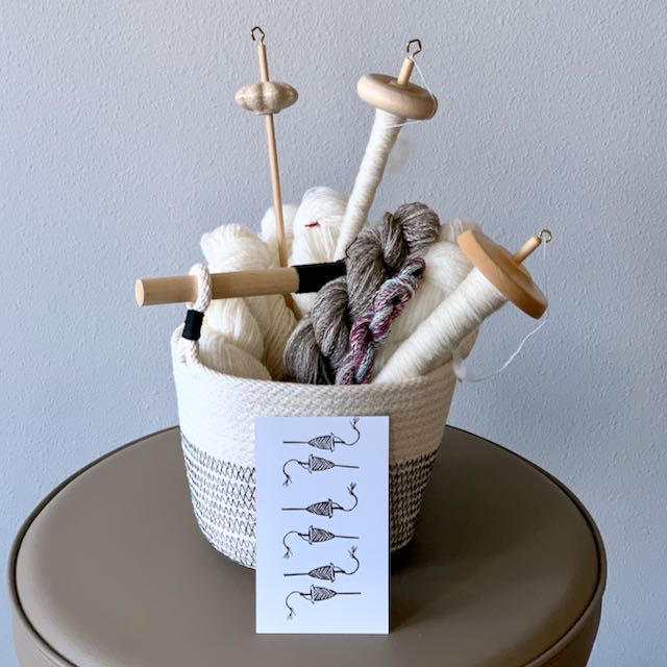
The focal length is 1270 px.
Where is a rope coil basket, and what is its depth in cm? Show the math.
Pixel: (250, 399)
Endpoints: (183, 445), (442, 433)
Size in pixels = sqrt((442 - 183)^2 + (445 - 433)^2) = 259 px
True size: about 18.1 cm
Depth = focal length * true size / size in pixels = 1270 * 18.1 / 259 = 88.8 cm
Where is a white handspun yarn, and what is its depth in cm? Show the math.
Pixel: (249, 312)
Endpoints: (226, 225), (273, 377)
Size in pixels = sqrt((273 - 226)^2 + (377 - 225)^2) = 159 px
True size: about 11.8 cm
Depth = focal length * true size / size in pixels = 1270 * 11.8 / 159 = 94.3 cm
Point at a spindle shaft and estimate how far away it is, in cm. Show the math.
Pixel: (381, 138)
Endpoints: (340, 258), (417, 40)
Size in pixels = sqrt((417 - 340)^2 + (258 - 40)^2) = 231 px
True size: about 16.6 cm
Depth = focal length * true size / size in pixels = 1270 * 16.6 / 231 = 91.3 cm
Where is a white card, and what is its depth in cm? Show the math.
Pixel: (323, 523)
Endpoints: (321, 417), (323, 632)
Size in pixels = sqrt((323 - 321)^2 + (632 - 417)^2) = 215 px
True size: about 14.7 cm
Depth = focal length * true size / size in pixels = 1270 * 14.7 / 215 = 86.8 cm
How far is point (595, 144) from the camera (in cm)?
121.0
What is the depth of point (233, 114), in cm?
119.7
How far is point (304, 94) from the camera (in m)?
1.194
